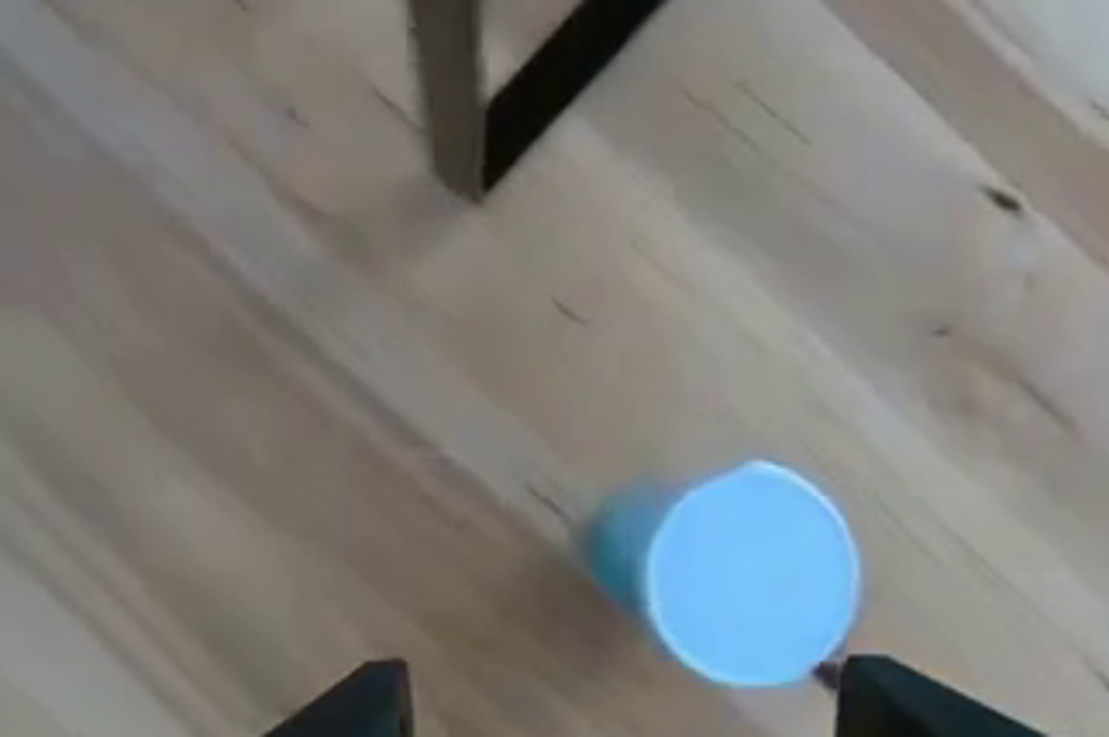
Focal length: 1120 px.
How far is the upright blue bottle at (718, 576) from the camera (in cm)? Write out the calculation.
Physical size ≈ 2.6 cm
Opposite edges: (657, 641), (809, 482)
Apparent size = sqrt((809 - 657)^2 + (641 - 482)^2) = 220 px
Distance from the camera = focal length * physical size / apparent size = 1120 * 2.6 / 220 = 13.2 cm
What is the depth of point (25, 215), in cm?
18.4
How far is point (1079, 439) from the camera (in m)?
0.202
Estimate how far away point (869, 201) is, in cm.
19.7
